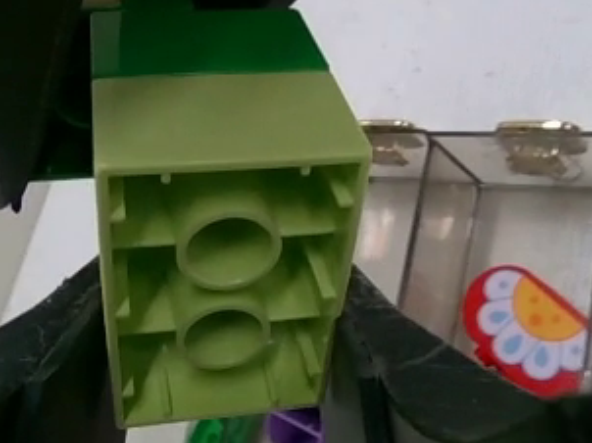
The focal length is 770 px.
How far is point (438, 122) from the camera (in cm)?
41.9
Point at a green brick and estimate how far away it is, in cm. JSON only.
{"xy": [232, 177], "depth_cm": 9.7}
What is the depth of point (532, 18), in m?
0.405
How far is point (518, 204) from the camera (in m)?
0.375
